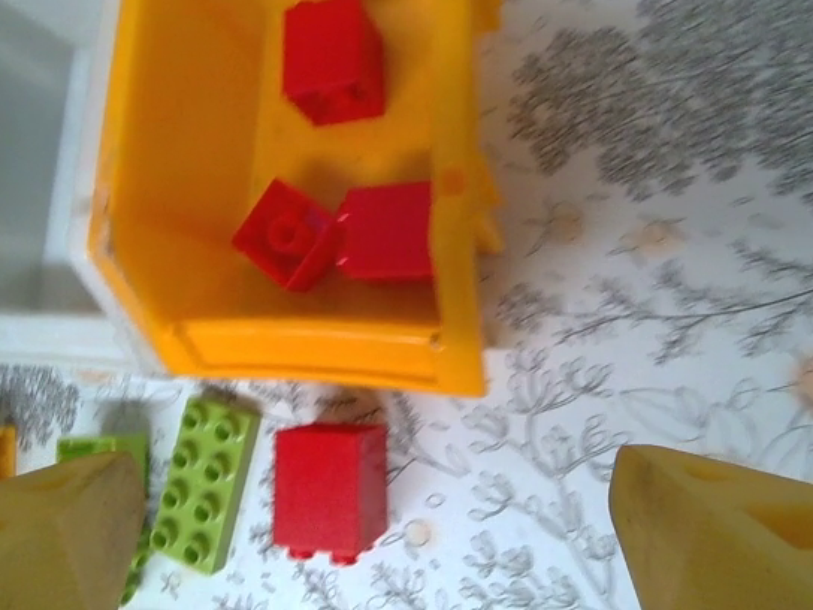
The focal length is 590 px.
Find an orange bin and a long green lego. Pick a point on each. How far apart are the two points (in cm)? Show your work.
Orange bin: at (203, 130), depth ≈ 22.6 cm
Long green lego: at (193, 527), depth ≈ 23.2 cm
Difference in the image plane ≈ 15.7 cm
Depth difference = 23.2 − 22.6 = 0.6 cm
Distance = √(difference in the image plane² + depth difference²) = √(15.7² + 0.6²) = 15.7 cm
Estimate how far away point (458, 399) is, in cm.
21.5
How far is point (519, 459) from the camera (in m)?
0.20
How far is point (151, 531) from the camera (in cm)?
24.7
